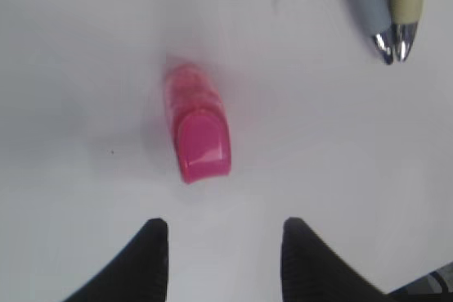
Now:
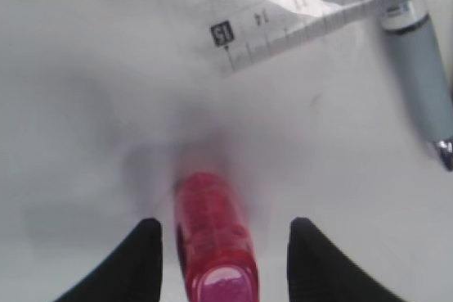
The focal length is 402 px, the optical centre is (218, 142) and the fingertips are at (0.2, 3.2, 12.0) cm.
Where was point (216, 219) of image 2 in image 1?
[195, 88]
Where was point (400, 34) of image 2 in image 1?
out of view
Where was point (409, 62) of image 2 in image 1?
out of view
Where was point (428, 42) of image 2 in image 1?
out of view
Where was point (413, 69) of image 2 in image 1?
out of view
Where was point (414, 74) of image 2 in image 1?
out of view
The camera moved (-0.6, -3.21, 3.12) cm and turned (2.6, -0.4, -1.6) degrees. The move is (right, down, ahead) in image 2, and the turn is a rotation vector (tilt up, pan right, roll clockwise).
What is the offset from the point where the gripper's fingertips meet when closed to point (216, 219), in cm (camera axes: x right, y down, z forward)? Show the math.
Same point in image 1: (195, 88)
Lens distortion: small
Without the rotation = (195, 88) rotated by (-2.6, 0.4, 1.6) degrees = (199, 106)
Disparity in y = 106 - 219 = -113 px
Pixels from centre = 106 - 142 = -36 px
Depth = (focal length * move down - pixels from centre * move ahead) / disparity = (402 * (-3.21) - (-36) * 3.12) / (-113) = (-1290.42 - (-112.32)) / (-113) = -1178.1 / (-113) = 10.4 cm
Right of the camera = (x - centre x) * depth / focal length = (216 - 218) * 10.4 / 402 = -0.1 cm
Down from the camera = (y - centre y) * depth / focal length = (219 - 142) * 10.4 / 402 = 2.0 cm
Offset = (right, down, depth) - fingertips = (-0.1, 2.0, 10.4) - (0.2, 3.2, 12.0) = (-0.3, -1.2, -1.6) cm
Would the fingertips close on that exact spot? maybe
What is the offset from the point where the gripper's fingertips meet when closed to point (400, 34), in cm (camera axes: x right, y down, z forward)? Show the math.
Same point in image 1: out of view, so can't triangulate
Estimated depth ~ 10.8 cm
Right of the camera = (x - centre x) * depth / focal length = (400 - 218) * 10.8 / 402 = 4.9 cm
Down from the camera = (y - centre y) * depth / focal length = (34 - 142) * 10.8 / 402 = -2.9 cm
Offset = (right, down, depth) - fingertips = (4.9, -2.9, 10.8) - (0.2, 3.2, 12.0) = (4.7, -6.1, -1.2) cm
Would the fingertips close on that exact spot? no
